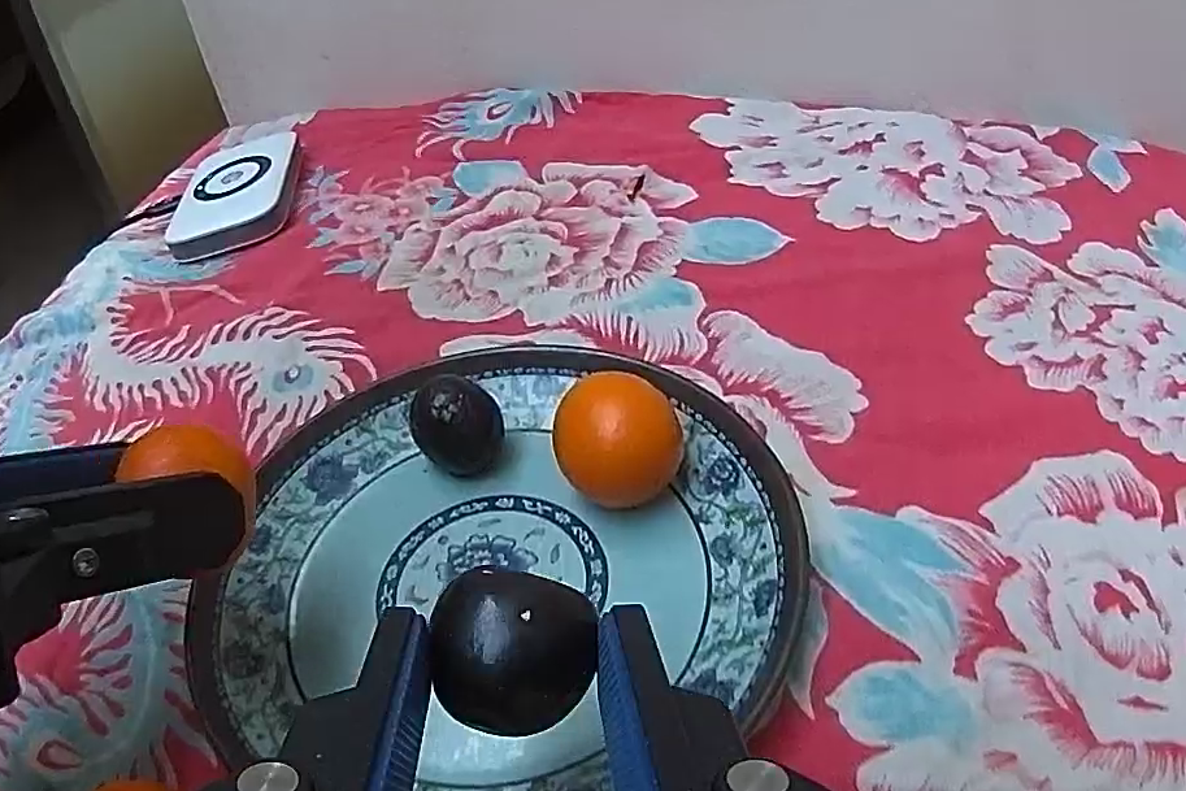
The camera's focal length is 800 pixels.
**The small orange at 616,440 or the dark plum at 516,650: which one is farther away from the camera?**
the small orange

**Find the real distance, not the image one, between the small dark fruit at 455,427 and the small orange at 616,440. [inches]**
1.8 inches

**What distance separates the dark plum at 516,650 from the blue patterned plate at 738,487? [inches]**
3.6 inches

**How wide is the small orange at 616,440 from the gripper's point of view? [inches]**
1.2 inches

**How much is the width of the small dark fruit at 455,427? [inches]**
1.0 inches

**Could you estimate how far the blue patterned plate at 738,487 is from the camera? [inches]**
7.4 inches

